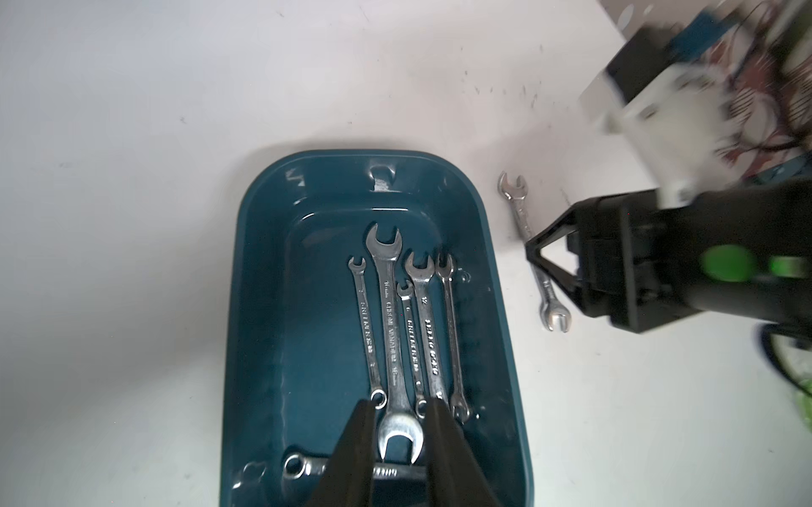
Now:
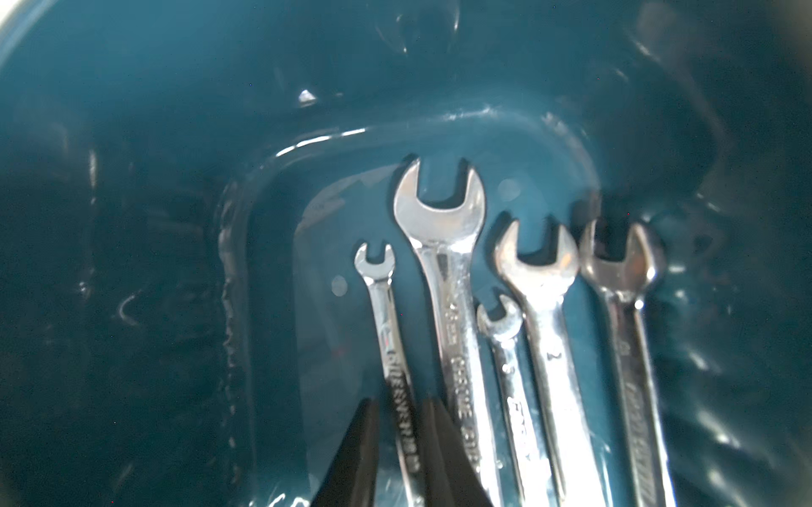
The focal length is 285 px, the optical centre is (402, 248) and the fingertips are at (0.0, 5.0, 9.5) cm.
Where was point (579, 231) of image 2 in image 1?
[435, 257]
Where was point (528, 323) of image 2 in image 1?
[415, 290]
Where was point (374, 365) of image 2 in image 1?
[354, 307]
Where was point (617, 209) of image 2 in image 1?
[446, 250]
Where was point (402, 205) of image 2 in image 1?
[369, 242]
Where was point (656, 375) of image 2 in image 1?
[454, 306]
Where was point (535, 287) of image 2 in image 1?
[418, 277]
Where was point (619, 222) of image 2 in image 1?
[445, 253]
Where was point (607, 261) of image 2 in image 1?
[442, 267]
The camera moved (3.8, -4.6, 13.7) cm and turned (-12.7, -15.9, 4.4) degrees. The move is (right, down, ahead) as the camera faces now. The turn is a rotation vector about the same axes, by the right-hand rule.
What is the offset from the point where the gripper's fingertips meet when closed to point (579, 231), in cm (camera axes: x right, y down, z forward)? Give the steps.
In image 1: (435, 257)
Lens distortion: small
Corrected for the turn = (435, 257) rotated by (12.7, 15.9, -4.4) degrees = (520, 185)
Disparity in x = 520 - 579 = -59 px
Pixels from centre = 520 - 402 = 118 px
Depth = (focal length * move right - pixels from centre * move ahead) / disparity = (285 * 3.8 - 118 * 13.7) / (-59) = (1083 - 1616.6) / (-59) = -533.6 / (-59) = 9.0 cm
Right of the camera = (x - centre x) * depth / focal length = (579 - 402) * 9.0 / 285 = 5.6 cm
Down from the camera = (y - centre y) * depth / focal length = (231 - 248) * 9.0 / 285 = -0.5 cm
From the fingertips = (right, down, depth) - fingertips = (5.6, -0.5, 9.0) - (0.0, 5.0, 9.5) = (5.6, -5.5, -0.5) cm
Between the fingers? no
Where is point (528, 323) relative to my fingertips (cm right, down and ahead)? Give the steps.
In image 1: (415, 290)
Lens distortion: small
Corrected for the turn = (415, 290) rotated by (12.7, 15.9, -4.4) degrees = (498, 222)
Disparity in y = 222 - 323 = -101 px
Pixels from centre = 222 - 248 = -26 px
Depth = (focal length * move down - pixels from centre * move ahead) / disparity = (285 * (-4.6) - (-26) * 13.7) / (-101) = (-1311 - (-356.2)) / (-101) = -954.8 / (-101) = 9.5 cm
Right of the camera ~ 4.2 cm
Down from the camera ~ 2.3 cm
From the fingertips = (right, down, depth) - fingertips = (4.2, 2.3, 9.5) - (0.0, 5.0, 9.5) = (4.2, -2.7, 0.0) cm
Between the fingers? no
